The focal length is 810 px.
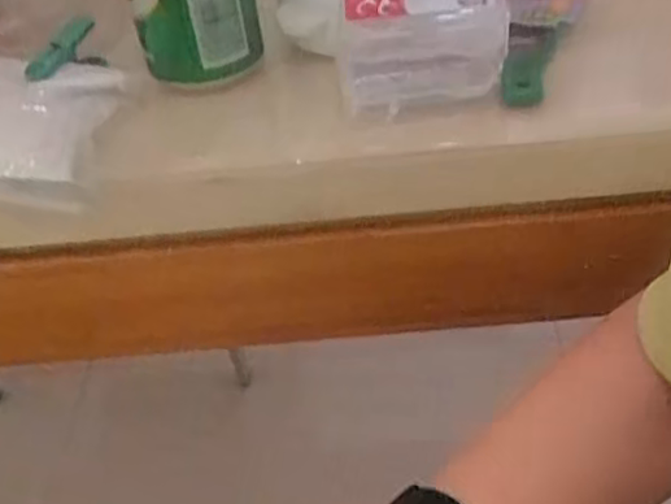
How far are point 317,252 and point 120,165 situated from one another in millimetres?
106

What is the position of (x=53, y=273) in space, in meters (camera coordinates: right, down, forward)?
(-0.147, 0.012, 0.432)

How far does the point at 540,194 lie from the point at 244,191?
146 millimetres

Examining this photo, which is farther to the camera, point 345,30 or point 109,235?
point 109,235

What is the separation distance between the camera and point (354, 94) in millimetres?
393

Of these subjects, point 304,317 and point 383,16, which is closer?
point 383,16

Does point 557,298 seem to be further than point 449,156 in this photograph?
Yes

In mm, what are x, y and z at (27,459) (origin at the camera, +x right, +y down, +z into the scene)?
(-514, 347, 1370)

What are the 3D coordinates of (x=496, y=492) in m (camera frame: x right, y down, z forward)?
(0.070, 0.105, 0.345)

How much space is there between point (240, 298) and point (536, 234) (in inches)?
6.35

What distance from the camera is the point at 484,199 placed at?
0.399 metres

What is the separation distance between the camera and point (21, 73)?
0.447 metres

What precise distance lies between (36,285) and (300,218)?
14.8 cm

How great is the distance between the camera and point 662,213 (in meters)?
0.406

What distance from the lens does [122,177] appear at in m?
0.384

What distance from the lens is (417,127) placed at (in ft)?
1.315

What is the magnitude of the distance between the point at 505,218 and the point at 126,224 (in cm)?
18.9

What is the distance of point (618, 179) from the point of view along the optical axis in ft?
1.289

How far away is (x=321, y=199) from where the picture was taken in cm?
40.1

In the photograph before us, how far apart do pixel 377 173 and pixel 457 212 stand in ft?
0.159

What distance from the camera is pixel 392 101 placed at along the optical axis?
395 millimetres
